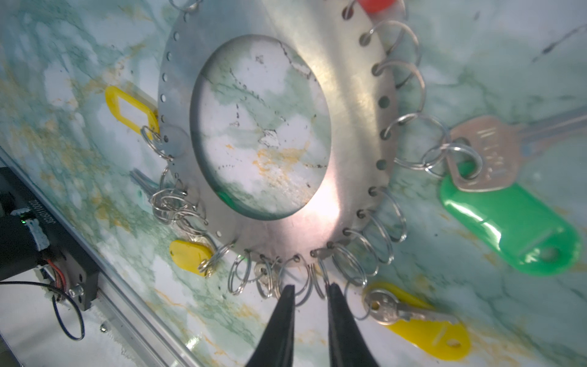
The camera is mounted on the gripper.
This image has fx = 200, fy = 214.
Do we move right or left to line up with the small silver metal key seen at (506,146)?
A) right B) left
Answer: A)
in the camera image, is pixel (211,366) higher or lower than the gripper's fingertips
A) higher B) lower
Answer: B)
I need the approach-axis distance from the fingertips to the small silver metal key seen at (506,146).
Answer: 7 millimeters.
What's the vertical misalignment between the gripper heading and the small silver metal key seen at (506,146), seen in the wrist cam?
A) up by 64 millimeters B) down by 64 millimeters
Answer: A)
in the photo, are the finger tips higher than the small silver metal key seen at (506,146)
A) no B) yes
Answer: A)
